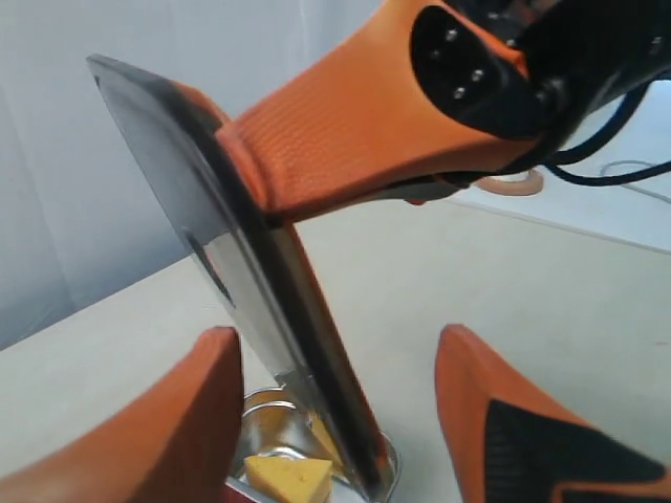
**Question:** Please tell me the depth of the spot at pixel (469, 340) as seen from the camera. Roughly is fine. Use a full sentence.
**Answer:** The z-distance from the camera to the spot at pixel (469, 340) is 11 cm.

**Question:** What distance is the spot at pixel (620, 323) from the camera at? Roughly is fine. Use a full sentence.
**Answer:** From where the picture was taken, the spot at pixel (620, 323) is about 65 cm away.

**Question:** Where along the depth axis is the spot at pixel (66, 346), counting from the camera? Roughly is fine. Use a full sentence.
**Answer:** From where the picture was taken, the spot at pixel (66, 346) is about 62 cm away.

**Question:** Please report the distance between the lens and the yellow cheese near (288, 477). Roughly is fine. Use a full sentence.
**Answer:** By my estimate, the yellow cheese near (288, 477) is 41 cm from the camera.

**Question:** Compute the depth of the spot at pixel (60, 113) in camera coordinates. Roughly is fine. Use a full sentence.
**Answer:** Relative to the camera, the spot at pixel (60, 113) sits at a depth of 65 cm.

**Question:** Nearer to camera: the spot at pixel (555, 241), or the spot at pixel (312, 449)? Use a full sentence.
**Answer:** Of the spot at pixel (312, 449) and the spot at pixel (555, 241), the one nearer the lens is the spot at pixel (312, 449).

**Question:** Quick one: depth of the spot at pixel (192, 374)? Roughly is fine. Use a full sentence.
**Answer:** Looking through the camera, the spot at pixel (192, 374) is about 9 cm away.

